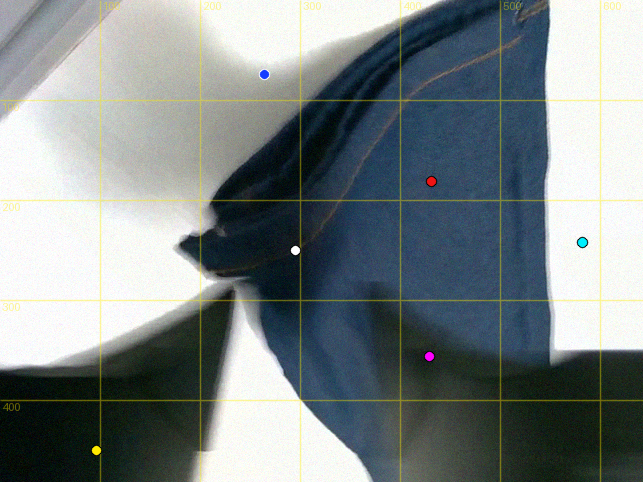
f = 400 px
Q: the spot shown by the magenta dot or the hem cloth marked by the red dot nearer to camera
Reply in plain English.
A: Closer: the spot shown by the magenta dot
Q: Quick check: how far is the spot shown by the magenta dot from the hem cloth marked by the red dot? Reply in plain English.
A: Close to 126 mm.
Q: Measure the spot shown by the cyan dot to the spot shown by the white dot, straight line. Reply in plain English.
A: Best guess: 186 mm.
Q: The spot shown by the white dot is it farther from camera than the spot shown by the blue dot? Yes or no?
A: yes
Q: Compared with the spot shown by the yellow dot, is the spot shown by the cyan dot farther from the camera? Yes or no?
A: yes
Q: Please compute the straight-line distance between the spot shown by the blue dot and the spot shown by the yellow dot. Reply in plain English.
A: Best guess: 142 mm.
